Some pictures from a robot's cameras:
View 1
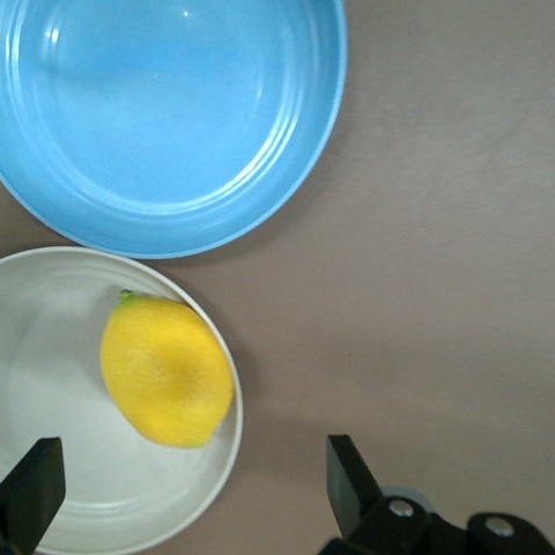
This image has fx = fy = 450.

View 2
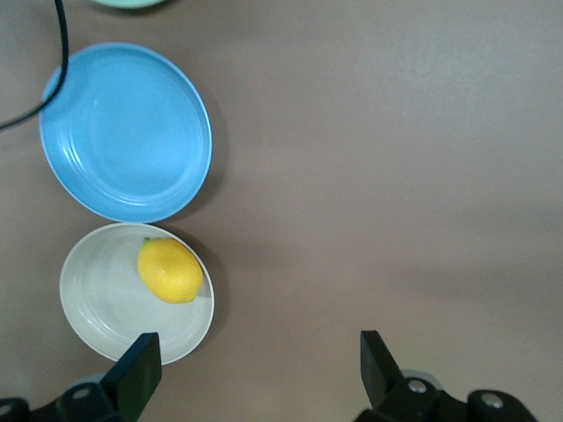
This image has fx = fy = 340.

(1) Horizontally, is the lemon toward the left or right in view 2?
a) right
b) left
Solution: b
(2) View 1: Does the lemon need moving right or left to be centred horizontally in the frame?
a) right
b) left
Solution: a
